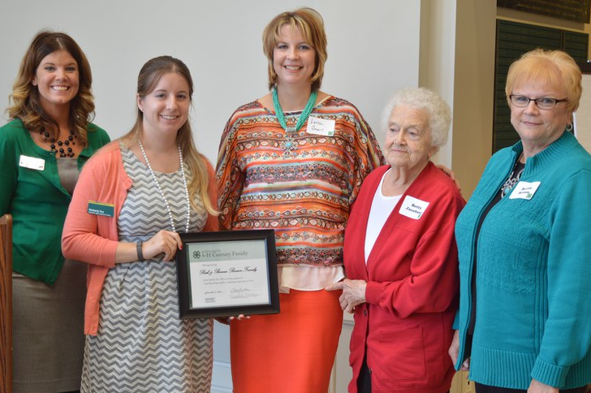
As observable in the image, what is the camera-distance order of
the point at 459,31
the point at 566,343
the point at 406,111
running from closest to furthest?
the point at 566,343 → the point at 406,111 → the point at 459,31

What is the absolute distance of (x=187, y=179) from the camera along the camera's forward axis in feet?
8.17

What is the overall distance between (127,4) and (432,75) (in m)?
2.15

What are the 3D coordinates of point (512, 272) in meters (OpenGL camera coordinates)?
(0.62, -0.22, -1.93)

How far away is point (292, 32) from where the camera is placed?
2563 millimetres

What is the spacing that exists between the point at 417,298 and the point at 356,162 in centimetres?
68

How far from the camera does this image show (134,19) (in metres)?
4.33

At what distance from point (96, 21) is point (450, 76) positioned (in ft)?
8.15

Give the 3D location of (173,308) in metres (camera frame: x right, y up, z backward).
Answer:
(-0.44, -0.41, -2.42)

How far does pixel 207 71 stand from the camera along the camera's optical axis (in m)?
4.07

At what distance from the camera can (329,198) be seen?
2583 millimetres

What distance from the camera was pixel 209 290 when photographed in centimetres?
244

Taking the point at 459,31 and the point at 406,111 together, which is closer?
the point at 406,111

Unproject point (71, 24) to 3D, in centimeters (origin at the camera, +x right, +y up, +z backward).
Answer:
(-154, 117, -458)

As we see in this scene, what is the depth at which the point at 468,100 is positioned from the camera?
341 cm

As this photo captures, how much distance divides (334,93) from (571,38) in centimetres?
193

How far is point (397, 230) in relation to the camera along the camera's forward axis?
90.4 inches

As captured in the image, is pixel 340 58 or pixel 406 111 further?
pixel 340 58

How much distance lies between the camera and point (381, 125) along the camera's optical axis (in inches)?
97.7

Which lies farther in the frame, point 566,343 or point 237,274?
point 237,274

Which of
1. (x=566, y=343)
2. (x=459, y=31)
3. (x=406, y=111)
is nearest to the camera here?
(x=566, y=343)

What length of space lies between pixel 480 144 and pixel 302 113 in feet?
4.37

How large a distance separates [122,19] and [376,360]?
9.90ft
